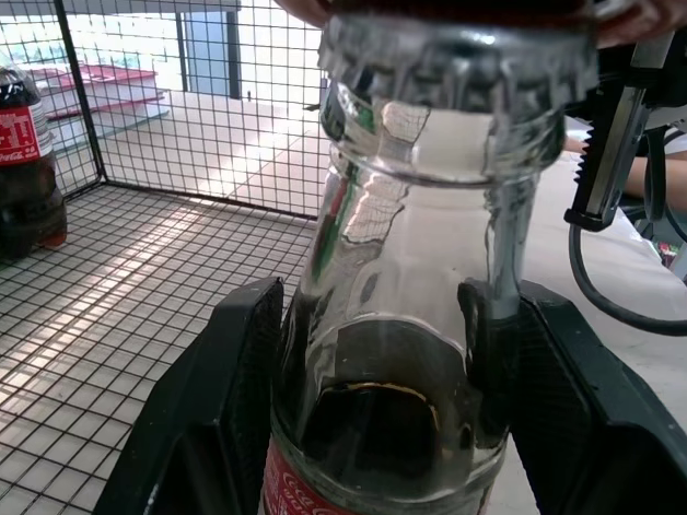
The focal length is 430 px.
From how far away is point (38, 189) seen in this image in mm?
274

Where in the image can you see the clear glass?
(430,325)

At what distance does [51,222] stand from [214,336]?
28.3 cm

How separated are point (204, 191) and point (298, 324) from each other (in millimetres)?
349

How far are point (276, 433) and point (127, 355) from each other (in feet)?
0.564

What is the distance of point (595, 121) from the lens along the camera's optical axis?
139mm

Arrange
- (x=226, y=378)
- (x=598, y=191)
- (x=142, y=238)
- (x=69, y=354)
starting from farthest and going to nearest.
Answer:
1. (x=142, y=238)
2. (x=69, y=354)
3. (x=598, y=191)
4. (x=226, y=378)

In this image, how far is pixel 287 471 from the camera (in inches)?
3.29

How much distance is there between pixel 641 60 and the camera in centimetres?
13.0

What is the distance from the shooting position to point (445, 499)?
0.253 feet

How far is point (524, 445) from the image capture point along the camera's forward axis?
0.078m

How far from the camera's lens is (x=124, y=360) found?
22.0 centimetres

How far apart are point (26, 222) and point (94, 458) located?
18.1cm

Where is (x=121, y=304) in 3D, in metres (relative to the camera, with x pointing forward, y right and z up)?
(0.258, -0.134, -0.028)

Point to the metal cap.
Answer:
[457, 56]

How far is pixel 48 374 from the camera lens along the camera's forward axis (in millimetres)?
210

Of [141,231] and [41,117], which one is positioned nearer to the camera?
[41,117]

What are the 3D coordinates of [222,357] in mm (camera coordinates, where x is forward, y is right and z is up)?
(68, -19, -16)

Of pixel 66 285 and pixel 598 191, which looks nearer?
pixel 598 191
